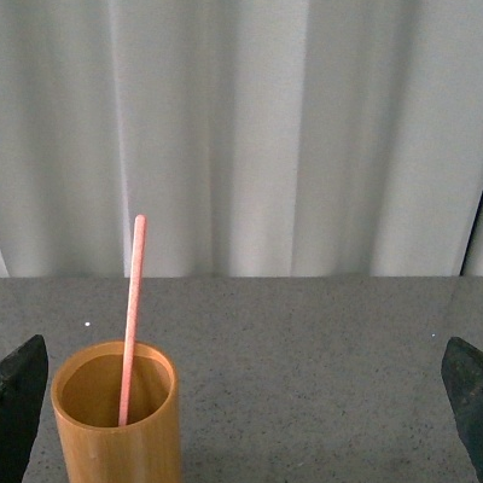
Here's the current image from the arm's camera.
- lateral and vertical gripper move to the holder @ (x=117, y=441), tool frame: left: 2.1 inches, down: 6.6 inches
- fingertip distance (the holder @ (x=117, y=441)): 8.0 inches
